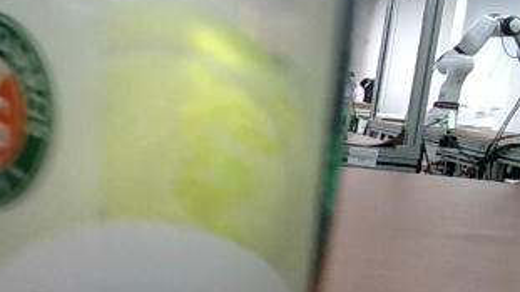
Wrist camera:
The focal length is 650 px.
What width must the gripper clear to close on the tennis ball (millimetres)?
30 millimetres

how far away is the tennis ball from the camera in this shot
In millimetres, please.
95 millimetres

